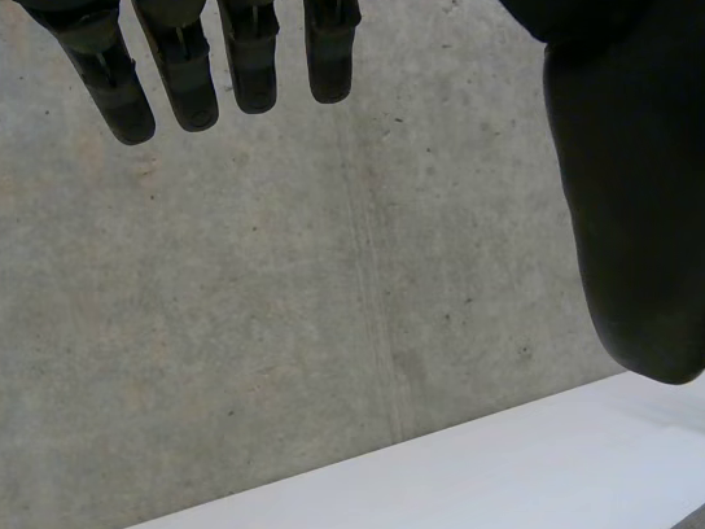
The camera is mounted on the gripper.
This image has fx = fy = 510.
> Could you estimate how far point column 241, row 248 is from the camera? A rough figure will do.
About 623 mm.
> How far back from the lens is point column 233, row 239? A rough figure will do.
About 620 mm.
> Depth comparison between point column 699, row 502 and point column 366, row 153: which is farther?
Point column 366, row 153.
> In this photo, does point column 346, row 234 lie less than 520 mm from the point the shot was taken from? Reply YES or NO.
NO.
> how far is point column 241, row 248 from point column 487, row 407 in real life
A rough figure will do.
About 412 mm.
